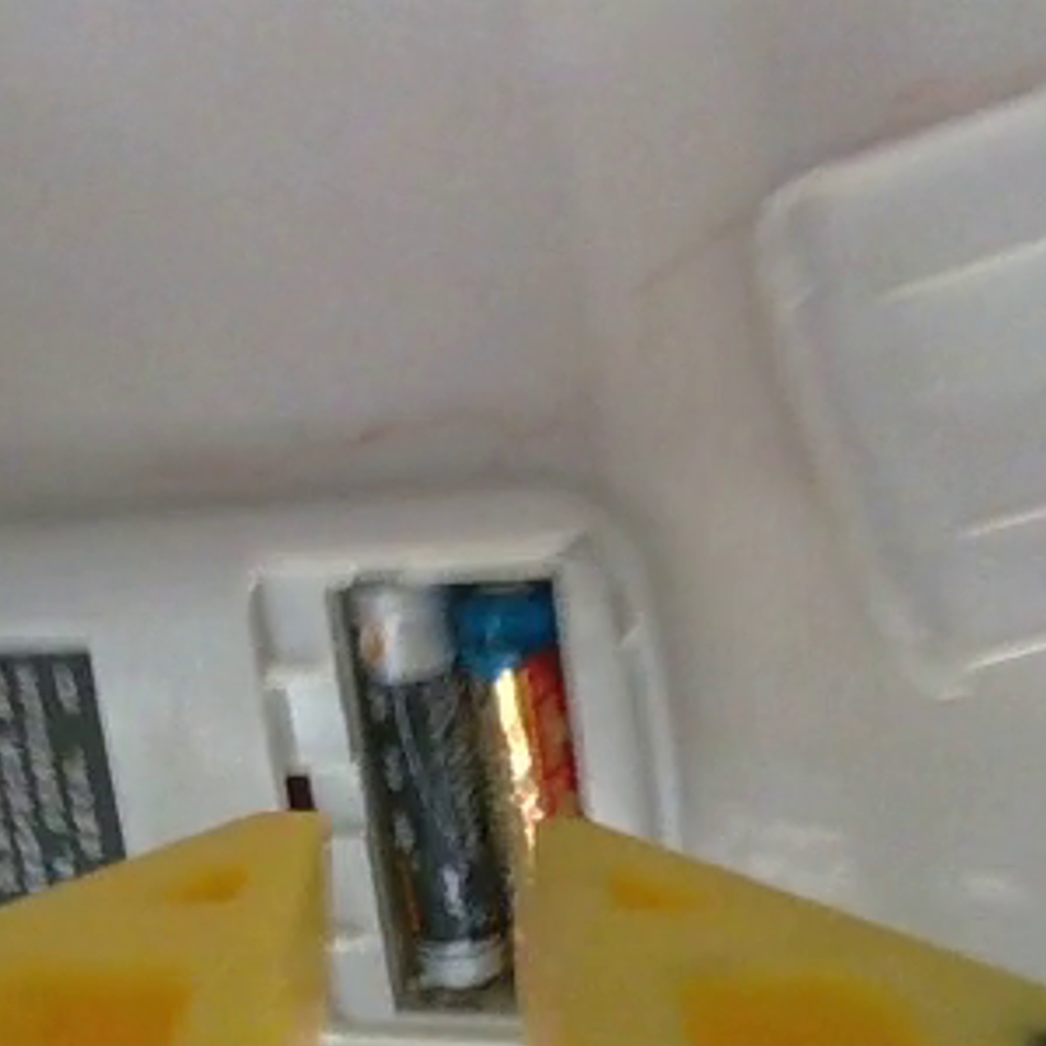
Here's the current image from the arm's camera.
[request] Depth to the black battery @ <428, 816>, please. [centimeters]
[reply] ~13.1 cm
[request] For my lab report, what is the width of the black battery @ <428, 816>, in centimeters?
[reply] ~1.1 cm
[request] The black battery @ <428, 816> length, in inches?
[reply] ~1.6 in
